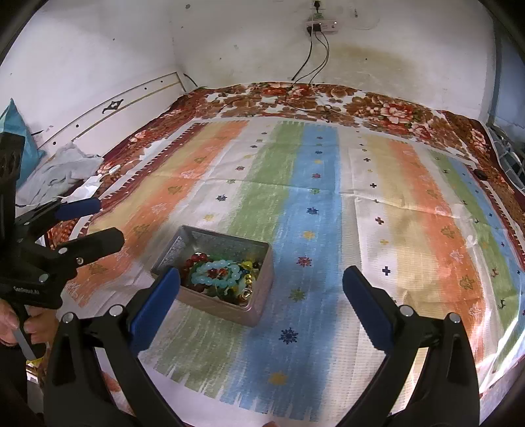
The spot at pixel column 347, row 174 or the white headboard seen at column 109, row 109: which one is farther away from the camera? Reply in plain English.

Comparing the spot at pixel column 347, row 174 with the white headboard seen at column 109, row 109, the object at greater depth is the white headboard seen at column 109, row 109.

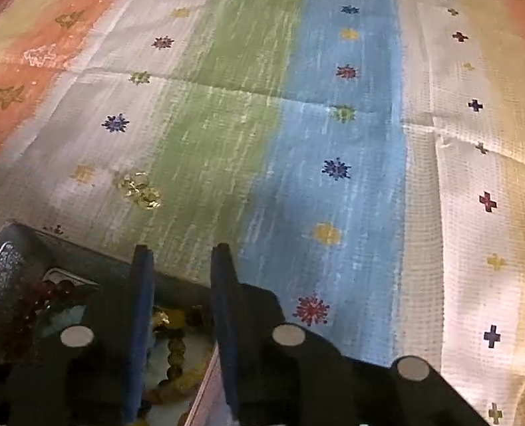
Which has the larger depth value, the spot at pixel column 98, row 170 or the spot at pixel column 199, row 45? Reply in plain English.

Of the two, the spot at pixel column 98, row 170 and the spot at pixel column 199, row 45, the farther is the spot at pixel column 199, row 45.

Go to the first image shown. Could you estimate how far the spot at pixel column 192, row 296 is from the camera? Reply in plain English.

The camera is separated from the spot at pixel column 192, row 296 by 0.213 meters.

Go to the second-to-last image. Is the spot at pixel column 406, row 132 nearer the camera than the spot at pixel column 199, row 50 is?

Yes.

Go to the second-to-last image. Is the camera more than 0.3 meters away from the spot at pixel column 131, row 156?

Yes.

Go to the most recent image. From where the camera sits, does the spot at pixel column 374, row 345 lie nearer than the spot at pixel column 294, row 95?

Yes.

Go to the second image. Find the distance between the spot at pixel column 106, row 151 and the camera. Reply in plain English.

The camera sees the spot at pixel column 106, row 151 at a depth of 0.316 meters.

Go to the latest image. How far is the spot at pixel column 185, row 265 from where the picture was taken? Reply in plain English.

From where the picture was taken, the spot at pixel column 185, row 265 is about 0.271 meters away.

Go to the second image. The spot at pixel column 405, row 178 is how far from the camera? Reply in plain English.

The picture puts the spot at pixel column 405, row 178 at a depth of 0.317 meters.

